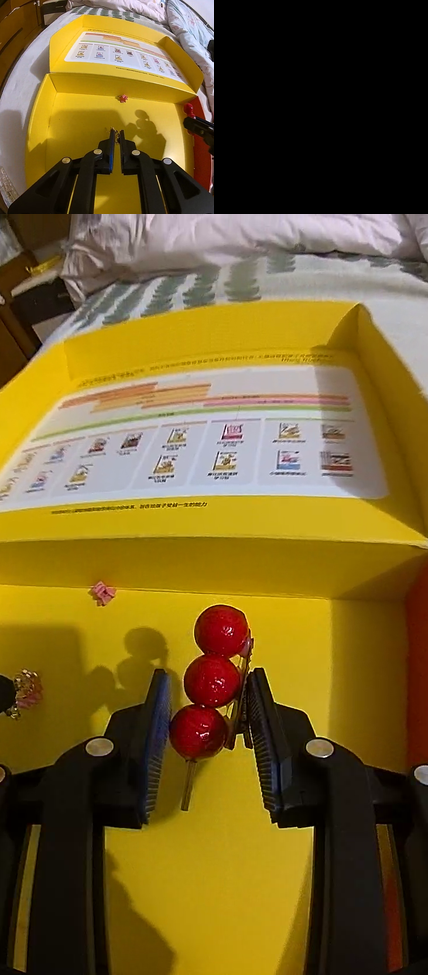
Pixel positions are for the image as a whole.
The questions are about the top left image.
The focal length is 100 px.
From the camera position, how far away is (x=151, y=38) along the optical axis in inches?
11.33

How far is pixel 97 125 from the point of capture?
0.546 feet

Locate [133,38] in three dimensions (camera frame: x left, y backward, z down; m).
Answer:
(-0.078, -0.263, -0.218)

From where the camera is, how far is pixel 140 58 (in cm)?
19.3

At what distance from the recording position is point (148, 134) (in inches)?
6.67

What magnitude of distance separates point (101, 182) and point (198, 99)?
272 millimetres

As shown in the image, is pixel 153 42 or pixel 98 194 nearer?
pixel 98 194

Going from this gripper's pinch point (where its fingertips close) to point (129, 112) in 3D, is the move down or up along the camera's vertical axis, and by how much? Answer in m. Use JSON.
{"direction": "up", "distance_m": 0.025}

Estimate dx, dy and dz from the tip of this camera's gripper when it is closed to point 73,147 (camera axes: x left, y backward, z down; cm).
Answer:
(6.5, -1.5, 2.8)

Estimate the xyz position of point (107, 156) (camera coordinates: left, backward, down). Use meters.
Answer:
(0.001, -0.071, 0.037)

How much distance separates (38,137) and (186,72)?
1.174 feet

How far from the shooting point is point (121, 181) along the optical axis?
5.10 inches

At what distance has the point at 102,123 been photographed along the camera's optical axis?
169mm

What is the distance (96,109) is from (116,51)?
129mm

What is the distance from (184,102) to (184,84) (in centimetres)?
5.4

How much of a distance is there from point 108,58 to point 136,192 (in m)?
0.242

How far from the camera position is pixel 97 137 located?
157 mm

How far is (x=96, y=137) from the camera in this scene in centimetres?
15.7

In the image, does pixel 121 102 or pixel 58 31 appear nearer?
pixel 58 31

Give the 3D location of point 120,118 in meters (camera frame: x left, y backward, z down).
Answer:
(-0.024, -0.177, 0.020)

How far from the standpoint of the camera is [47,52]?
0.201m

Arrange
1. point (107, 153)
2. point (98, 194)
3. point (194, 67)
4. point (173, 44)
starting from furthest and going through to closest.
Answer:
point (173, 44) > point (194, 67) > point (98, 194) > point (107, 153)

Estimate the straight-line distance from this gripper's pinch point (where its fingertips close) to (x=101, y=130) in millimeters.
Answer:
40

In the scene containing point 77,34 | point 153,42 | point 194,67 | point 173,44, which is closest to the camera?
point 194,67

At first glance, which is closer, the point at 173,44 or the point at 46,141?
the point at 46,141

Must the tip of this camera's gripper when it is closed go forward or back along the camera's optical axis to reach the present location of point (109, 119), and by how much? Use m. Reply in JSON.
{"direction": "forward", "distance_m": 0.044}

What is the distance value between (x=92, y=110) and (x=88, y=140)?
0.172 feet
